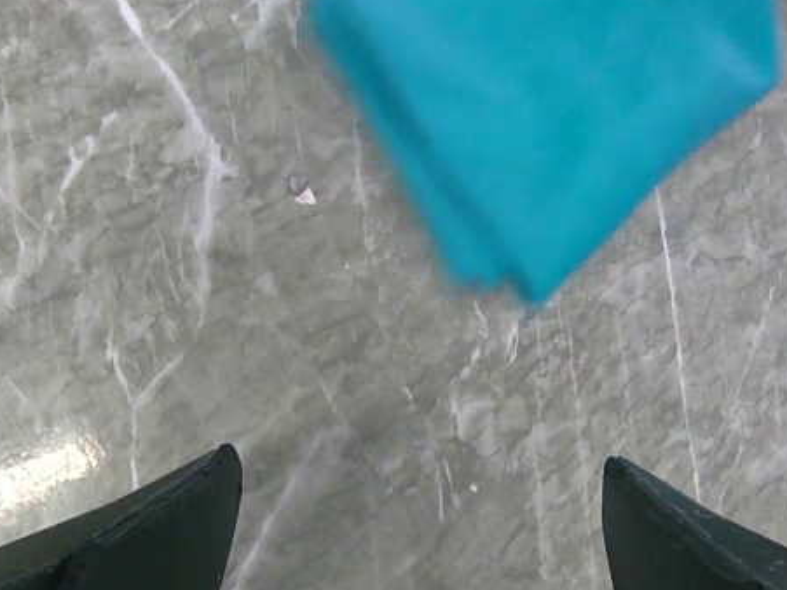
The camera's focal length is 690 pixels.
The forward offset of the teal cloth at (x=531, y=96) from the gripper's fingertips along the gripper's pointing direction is 11 in.
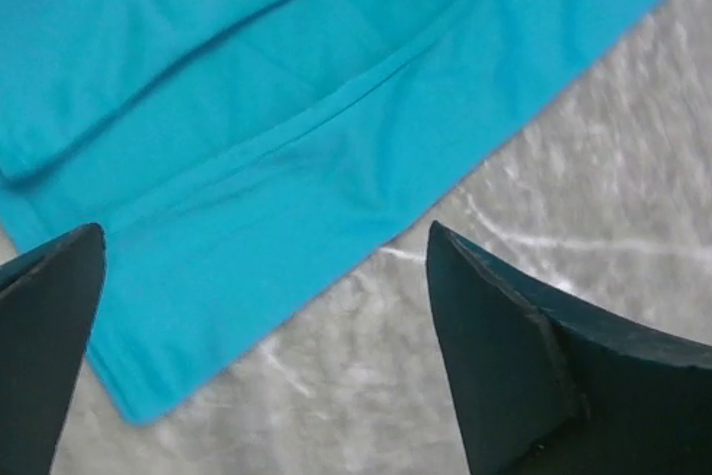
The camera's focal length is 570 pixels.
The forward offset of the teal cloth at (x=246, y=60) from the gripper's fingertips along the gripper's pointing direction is 7 in.
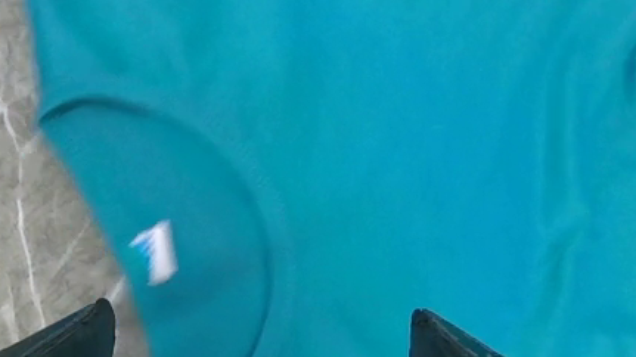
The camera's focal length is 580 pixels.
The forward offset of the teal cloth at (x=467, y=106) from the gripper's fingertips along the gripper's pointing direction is 9 in.
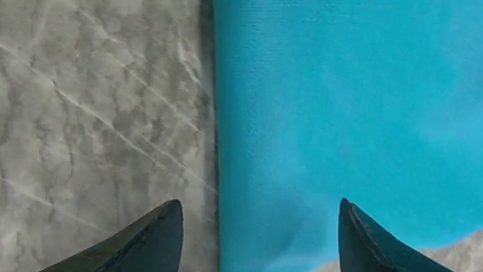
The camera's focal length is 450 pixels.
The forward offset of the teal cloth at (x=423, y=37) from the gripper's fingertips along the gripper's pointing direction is 3 in.
